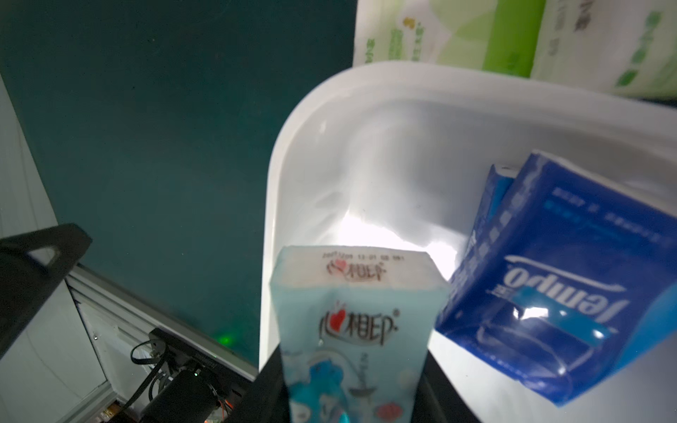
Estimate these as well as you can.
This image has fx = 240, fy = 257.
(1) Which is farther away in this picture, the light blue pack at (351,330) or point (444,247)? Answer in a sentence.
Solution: Of the light blue pack at (351,330) and point (444,247), the camera is farther from point (444,247).
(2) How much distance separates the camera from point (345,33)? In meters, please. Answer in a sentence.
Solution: Measured from the camera, point (345,33) is 0.13 meters away.
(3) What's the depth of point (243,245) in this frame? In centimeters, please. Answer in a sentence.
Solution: From where the picture was taken, point (243,245) is about 22 centimeters away.
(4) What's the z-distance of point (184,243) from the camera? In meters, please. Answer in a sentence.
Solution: Relative to the camera, point (184,243) sits at a depth of 0.25 meters.
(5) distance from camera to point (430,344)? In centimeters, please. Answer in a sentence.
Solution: In camera coordinates, point (430,344) has a depth of 18 centimeters.
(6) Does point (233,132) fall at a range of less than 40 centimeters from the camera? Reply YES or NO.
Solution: YES
